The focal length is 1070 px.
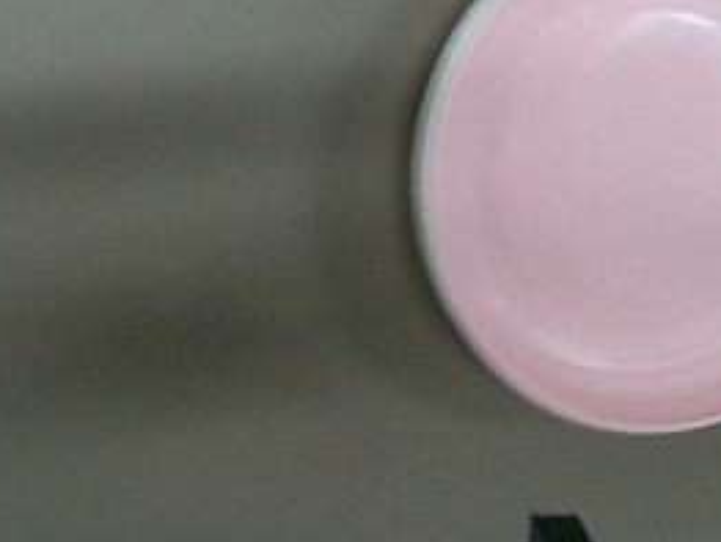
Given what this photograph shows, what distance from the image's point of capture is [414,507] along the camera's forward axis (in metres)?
0.442

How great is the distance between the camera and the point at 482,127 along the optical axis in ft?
1.281

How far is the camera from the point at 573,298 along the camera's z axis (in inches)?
16.63

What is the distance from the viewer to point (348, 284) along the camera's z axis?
0.407 m

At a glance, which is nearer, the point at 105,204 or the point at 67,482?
the point at 105,204

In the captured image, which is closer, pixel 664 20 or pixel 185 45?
pixel 185 45

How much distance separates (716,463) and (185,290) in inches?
9.52

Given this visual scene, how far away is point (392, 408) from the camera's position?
42.6 centimetres

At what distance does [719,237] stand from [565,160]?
2.94 inches

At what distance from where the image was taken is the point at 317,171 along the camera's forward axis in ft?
1.282

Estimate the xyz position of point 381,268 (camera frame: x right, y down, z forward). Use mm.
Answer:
(7, -2, 408)

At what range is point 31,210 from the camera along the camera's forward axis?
0.367 metres

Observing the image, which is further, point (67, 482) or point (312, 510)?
point (312, 510)

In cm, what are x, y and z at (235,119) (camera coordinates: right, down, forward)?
(-4.5, -5.4, 37.7)

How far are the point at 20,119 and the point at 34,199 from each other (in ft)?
0.094

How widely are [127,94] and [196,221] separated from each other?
0.052 m

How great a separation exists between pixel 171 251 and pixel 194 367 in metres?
0.045

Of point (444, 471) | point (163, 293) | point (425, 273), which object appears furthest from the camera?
point (444, 471)

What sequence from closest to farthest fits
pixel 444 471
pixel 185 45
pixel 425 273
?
pixel 185 45 → pixel 425 273 → pixel 444 471

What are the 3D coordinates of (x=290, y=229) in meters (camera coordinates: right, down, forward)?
(-0.026, -0.016, 0.394)

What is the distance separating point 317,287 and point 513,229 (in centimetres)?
7.6

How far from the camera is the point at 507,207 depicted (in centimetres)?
40.4

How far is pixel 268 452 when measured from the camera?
41.8cm
